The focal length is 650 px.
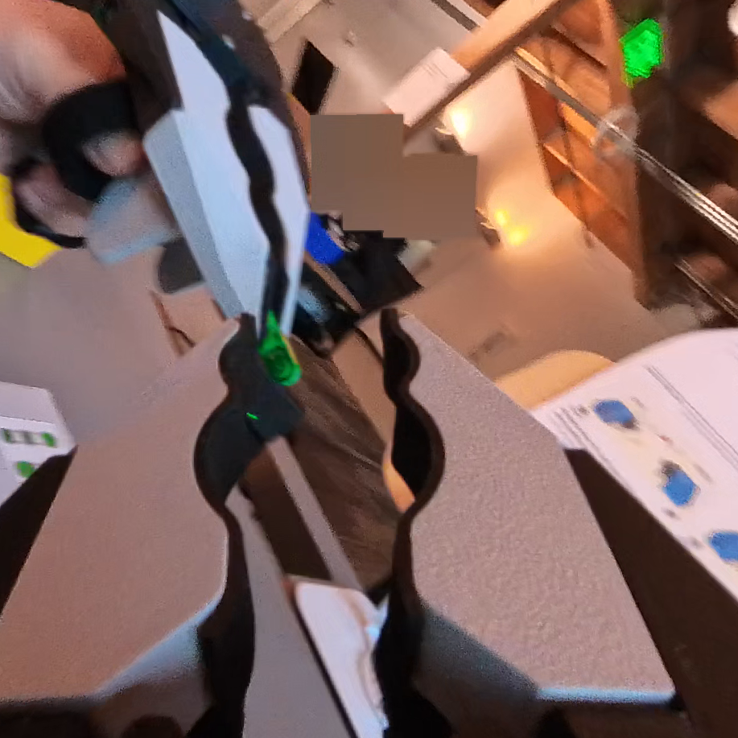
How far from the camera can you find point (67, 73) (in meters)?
0.207

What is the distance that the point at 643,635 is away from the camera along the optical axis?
70 mm

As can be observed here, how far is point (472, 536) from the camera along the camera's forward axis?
8.1 cm

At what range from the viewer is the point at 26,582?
0.236 ft

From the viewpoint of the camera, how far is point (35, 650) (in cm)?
6.5

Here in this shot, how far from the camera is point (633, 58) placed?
162.61 inches

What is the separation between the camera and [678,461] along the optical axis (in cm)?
53.6

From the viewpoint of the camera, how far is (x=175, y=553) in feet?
0.251

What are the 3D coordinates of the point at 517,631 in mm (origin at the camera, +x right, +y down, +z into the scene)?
(15, 28, 70)

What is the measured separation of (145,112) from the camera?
17.5cm
